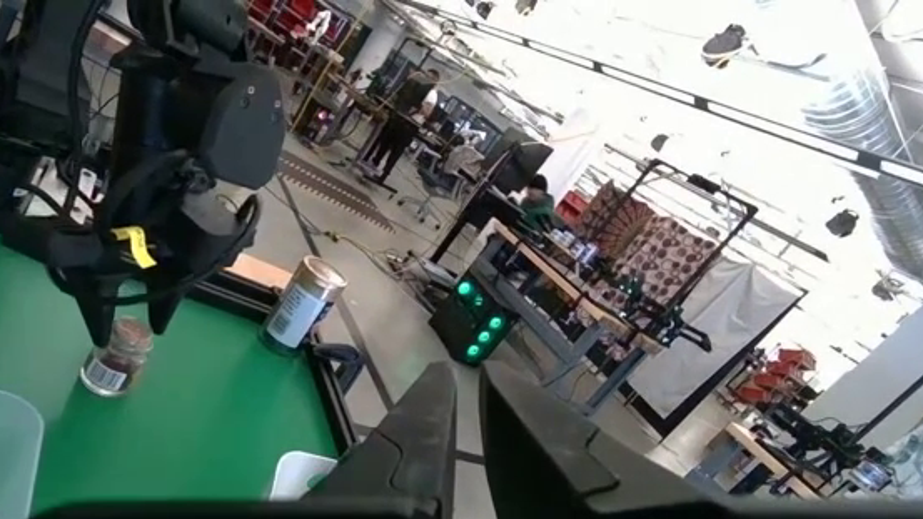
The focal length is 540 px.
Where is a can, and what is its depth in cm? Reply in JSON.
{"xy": [309, 297], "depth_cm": 62.4}
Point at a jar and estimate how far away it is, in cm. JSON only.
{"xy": [112, 367], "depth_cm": 43.2}
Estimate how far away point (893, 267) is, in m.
4.086
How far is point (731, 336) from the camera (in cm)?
437.9
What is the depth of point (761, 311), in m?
4.323
